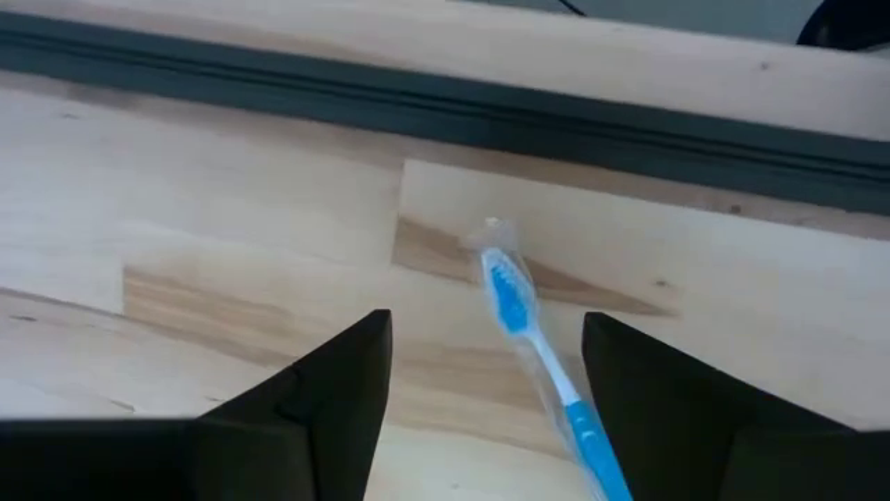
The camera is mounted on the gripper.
the black rail @ (417, 105) relative to gripper (centimetres; count right and down and forward as positive): -2.0, -4.9, +6.0
gripper-frame vertical shift to the brush @ (536, 341) (centimetres; count down as positive): +3.6
fingers to the brush @ (536, 341) forward along the gripper's pointing direction (centimetres): 5.2
